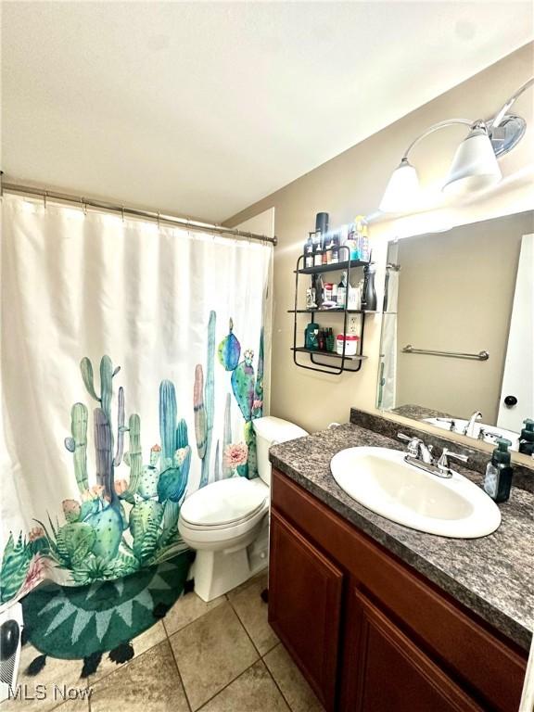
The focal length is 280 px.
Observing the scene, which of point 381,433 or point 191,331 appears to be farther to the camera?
point 191,331

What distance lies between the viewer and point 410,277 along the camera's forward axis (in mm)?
1193

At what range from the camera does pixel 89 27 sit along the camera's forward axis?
81cm

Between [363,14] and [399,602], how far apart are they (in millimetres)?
1552

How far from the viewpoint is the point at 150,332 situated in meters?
1.44

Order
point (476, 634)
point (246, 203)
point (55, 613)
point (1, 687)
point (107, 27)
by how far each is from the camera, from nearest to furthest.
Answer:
1. point (476, 634)
2. point (107, 27)
3. point (1, 687)
4. point (55, 613)
5. point (246, 203)

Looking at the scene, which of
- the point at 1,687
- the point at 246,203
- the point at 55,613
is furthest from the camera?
the point at 246,203

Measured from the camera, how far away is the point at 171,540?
5.26 ft

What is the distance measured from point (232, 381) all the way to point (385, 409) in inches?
35.3

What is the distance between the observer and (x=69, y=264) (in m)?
1.24

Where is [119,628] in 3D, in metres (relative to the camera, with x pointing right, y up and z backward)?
(-0.67, -1.23, -1.25)

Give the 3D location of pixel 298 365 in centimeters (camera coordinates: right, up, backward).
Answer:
(20, -6, -173)

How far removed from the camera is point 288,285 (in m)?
1.76

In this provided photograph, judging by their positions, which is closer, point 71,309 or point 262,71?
point 262,71

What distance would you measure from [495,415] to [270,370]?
1266mm

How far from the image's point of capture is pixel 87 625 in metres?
1.27

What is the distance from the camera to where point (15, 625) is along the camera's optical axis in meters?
1.14

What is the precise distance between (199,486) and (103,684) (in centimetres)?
80

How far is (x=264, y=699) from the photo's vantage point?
102cm

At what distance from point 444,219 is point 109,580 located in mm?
2355

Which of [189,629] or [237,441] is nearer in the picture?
[189,629]

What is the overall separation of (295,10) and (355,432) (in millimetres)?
1445

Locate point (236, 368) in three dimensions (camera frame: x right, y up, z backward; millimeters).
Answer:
(-192, -80, -1755)
